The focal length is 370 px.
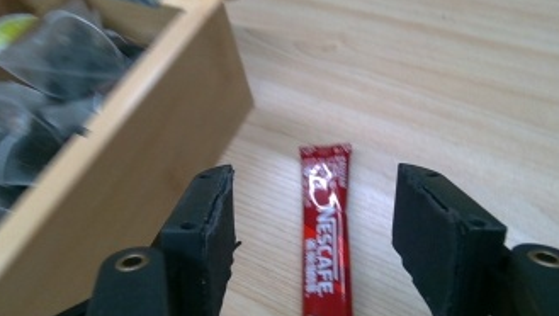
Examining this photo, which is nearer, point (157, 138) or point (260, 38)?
point (157, 138)

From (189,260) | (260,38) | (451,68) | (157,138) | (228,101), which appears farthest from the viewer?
(260,38)

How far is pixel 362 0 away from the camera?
25.9 centimetres

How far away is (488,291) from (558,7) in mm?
242

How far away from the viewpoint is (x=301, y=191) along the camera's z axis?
19.1 centimetres

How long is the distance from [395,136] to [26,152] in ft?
0.562

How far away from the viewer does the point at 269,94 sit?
0.744ft

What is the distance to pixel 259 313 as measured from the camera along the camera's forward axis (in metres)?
0.163

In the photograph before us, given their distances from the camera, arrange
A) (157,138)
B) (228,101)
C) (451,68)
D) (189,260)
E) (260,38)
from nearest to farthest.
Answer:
(189,260), (157,138), (228,101), (451,68), (260,38)

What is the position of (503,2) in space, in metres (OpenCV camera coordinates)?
(0.146, -0.101, 0.240)

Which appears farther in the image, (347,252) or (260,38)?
(260,38)

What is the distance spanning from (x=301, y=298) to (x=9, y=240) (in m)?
0.113

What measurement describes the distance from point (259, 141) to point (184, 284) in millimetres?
144

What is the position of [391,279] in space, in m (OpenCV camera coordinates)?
(0.050, 0.055, 0.163)

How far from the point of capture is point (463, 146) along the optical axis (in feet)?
0.629

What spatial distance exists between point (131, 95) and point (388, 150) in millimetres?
129

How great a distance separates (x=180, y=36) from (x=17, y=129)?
74 mm

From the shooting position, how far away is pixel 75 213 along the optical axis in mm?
128

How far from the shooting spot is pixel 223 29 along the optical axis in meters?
0.171

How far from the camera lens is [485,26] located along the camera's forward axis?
232 mm

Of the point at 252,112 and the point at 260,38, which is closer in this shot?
the point at 252,112

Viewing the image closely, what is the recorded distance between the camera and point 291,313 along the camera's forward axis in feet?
0.530

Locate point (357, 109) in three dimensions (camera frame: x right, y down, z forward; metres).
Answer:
(0.045, -0.028, 0.212)
